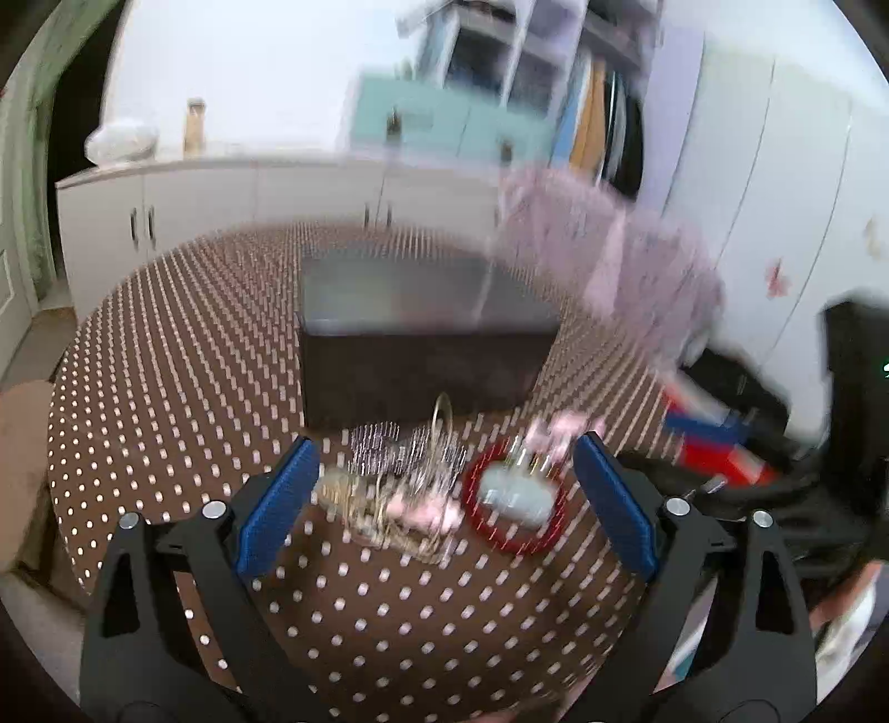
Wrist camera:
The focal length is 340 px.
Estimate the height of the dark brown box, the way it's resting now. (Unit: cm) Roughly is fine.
It stands 7 cm high.
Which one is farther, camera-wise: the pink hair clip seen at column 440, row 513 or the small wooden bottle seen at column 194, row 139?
The small wooden bottle is the farther one.
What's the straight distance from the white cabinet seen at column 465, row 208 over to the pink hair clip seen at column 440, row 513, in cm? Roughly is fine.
Roughly 106 cm in a straight line.
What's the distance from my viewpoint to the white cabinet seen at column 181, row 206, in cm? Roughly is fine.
The white cabinet seen at column 181, row 206 sits about 70 cm away.
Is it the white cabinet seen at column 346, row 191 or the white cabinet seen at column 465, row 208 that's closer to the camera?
The closer one is the white cabinet seen at column 346, row 191.
